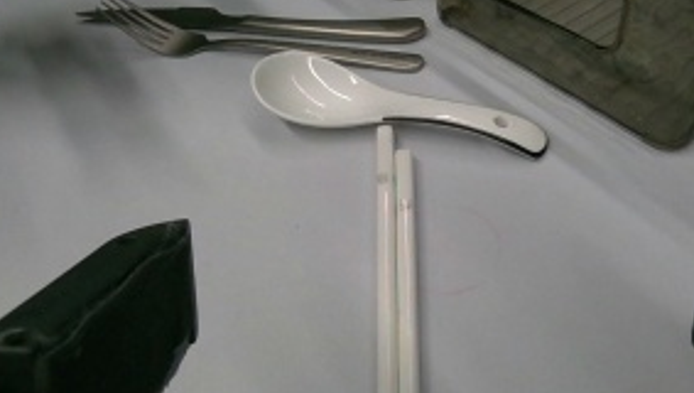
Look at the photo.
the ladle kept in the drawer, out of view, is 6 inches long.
<question>Of the white chopsticks located at (398, 322) and the white spoon located at (361, 101), which is a longer way from the camera?</question>
<answer>The white spoon.</answer>
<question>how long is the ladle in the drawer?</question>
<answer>6 inches</answer>
<question>How far is pixel (445, 232) from where the picture was taken?</question>
<answer>~19.9 cm.</answer>
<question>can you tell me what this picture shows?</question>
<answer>a white spoon, a pair of white chopsticks, and a metal fork and knife are laid out on a pale surface, with part of a dark gripper at the lower left and a grayish tray-like object in the top right corner.</answer>
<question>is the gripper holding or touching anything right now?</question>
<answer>no, it doesn't look like the gripper is holding or touching anything.</answer>
